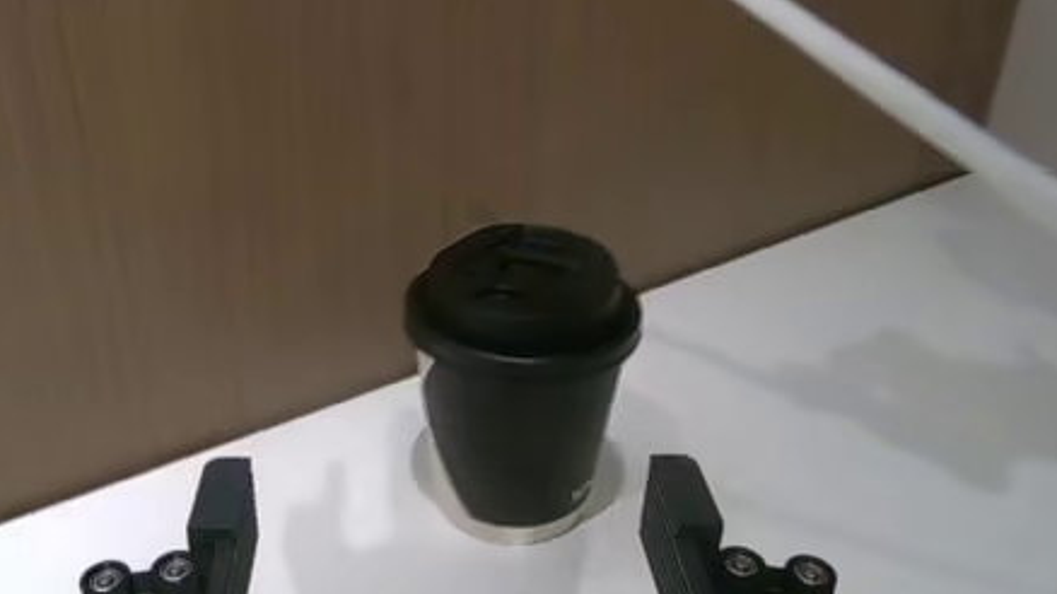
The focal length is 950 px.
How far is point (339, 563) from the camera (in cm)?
36.0
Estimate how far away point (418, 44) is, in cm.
40.9
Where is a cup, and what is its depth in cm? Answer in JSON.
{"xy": [522, 375], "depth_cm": 33.1}
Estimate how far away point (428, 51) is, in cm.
41.3
